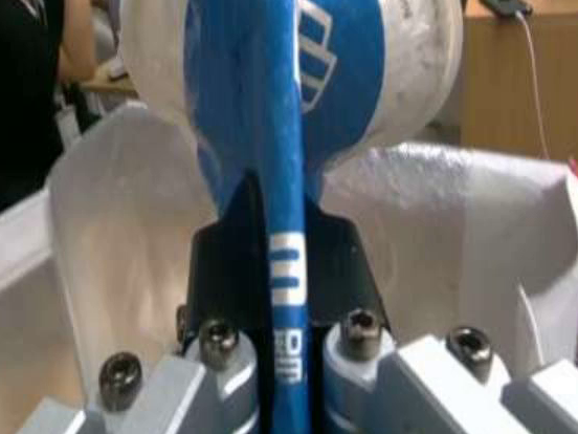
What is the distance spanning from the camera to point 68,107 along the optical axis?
169.5 centimetres

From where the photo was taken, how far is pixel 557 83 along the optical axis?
4.225 feet

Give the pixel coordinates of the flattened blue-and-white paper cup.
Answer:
(293, 21)

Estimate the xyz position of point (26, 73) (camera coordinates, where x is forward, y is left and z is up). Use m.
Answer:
(1.395, 0.770, 0.313)

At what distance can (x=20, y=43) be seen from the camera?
1.361 metres

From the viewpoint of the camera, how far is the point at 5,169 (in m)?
1.536

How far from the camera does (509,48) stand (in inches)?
50.65

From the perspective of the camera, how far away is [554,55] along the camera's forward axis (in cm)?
126.2

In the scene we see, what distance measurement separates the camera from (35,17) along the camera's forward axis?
1.379 meters

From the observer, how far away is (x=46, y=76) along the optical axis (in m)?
1.434
